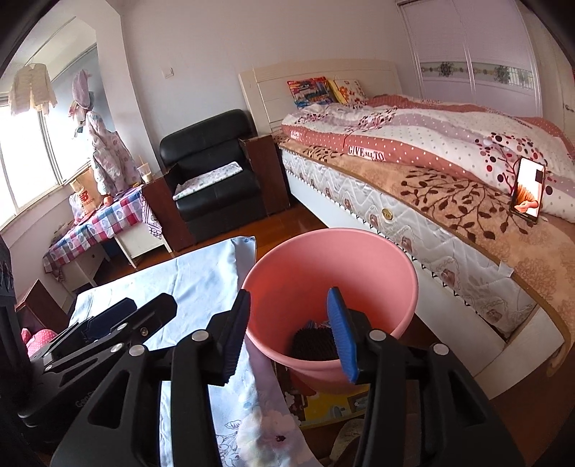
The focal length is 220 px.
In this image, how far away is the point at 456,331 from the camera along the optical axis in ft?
1.371

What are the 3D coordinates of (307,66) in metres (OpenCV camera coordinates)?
(0.175, -1.583, 1.604)

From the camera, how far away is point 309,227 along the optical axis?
1.355m

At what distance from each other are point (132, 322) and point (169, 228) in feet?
4.753

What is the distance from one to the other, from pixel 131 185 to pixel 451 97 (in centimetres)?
358.4

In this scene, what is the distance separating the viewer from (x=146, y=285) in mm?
401

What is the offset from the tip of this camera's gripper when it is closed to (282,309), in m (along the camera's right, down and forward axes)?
(-0.011, 0.088, 0.239)

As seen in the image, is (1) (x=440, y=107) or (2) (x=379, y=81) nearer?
(1) (x=440, y=107)

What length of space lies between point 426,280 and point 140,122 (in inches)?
86.73

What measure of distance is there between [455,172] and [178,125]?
2049 millimetres

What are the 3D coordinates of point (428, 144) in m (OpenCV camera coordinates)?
(0.355, -0.233, 0.445)

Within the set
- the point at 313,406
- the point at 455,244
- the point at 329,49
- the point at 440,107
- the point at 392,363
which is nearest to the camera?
the point at 392,363

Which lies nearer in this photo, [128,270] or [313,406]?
[313,406]

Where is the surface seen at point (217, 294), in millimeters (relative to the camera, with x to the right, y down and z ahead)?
(-116, 93, 342)

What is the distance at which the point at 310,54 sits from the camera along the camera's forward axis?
161.7cm

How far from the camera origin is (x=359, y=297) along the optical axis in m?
0.376

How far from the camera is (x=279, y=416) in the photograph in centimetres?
17.7

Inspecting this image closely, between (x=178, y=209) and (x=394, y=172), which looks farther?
(x=178, y=209)

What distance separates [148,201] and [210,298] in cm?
122.3

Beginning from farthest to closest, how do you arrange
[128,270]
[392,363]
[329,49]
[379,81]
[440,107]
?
[379,81], [329,49], [128,270], [440,107], [392,363]

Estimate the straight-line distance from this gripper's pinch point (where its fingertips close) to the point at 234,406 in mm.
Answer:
167

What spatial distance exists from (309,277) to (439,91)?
3077 mm

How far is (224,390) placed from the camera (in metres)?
0.201

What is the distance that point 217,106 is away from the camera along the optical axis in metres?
1.671

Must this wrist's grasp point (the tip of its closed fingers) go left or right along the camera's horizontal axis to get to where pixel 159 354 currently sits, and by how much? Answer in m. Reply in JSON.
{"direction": "left", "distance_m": 0.052}

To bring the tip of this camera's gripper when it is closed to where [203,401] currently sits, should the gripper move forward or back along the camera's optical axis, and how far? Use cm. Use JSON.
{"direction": "back", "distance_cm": 8.2}

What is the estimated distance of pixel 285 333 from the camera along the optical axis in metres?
0.370
